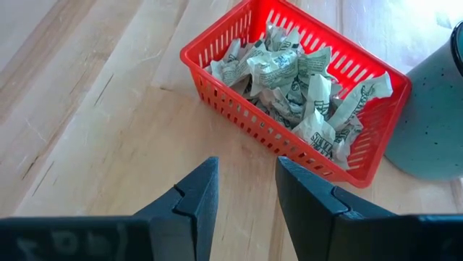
For alignment with the bin seen at x=216, y=43, the direction of travel is left.
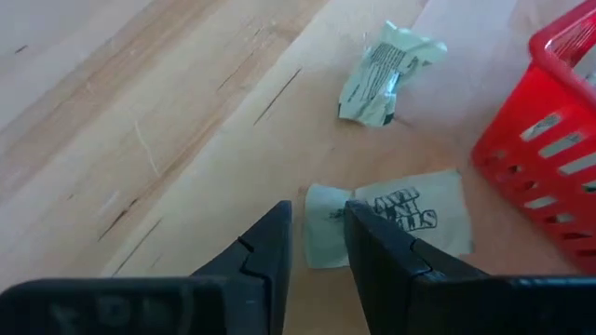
For alignment with the crumpled wrapper seen at x=384, y=76, the direction of travel is right.
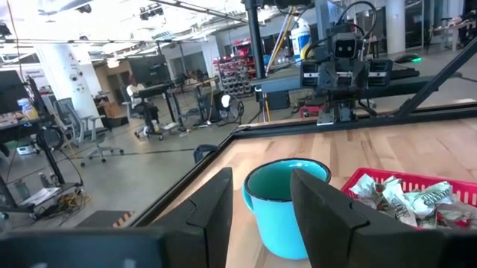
For alignment with the cup seen at x=279, y=205, the direction of travel is right.
